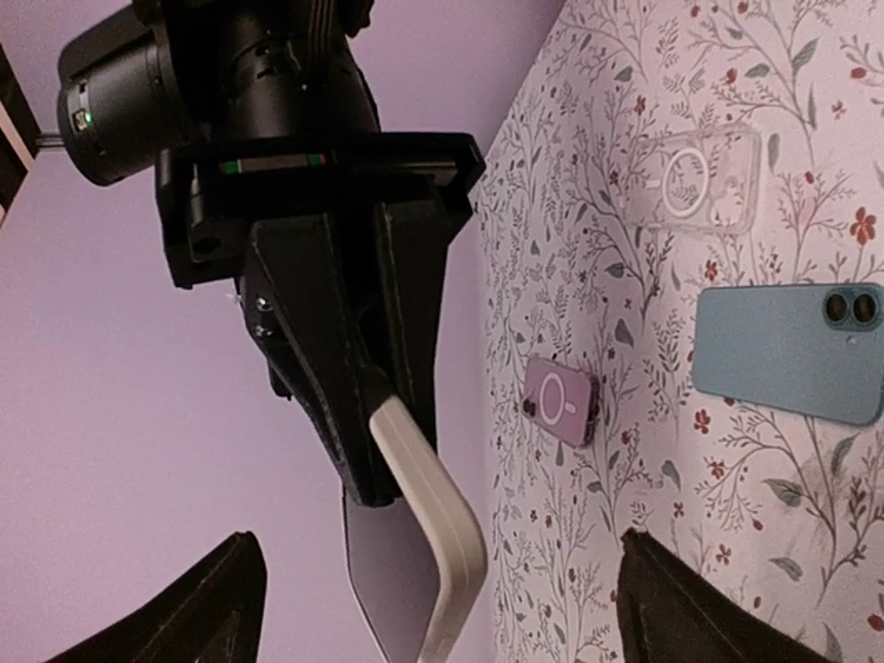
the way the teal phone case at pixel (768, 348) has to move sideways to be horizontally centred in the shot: left.
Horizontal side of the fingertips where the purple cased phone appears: right
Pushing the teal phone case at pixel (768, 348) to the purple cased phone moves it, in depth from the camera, farther
